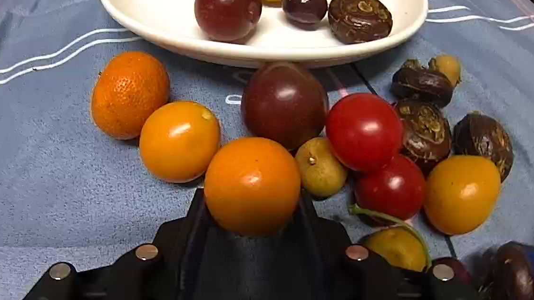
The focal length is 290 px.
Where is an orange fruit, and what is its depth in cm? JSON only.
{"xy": [252, 183], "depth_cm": 9.9}
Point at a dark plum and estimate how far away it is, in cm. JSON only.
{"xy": [228, 5], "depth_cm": 14.6}
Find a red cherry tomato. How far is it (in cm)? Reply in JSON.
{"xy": [363, 127], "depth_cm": 9.7}
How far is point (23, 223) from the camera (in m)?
0.112
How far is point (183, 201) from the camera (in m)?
0.126
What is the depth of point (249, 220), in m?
0.099
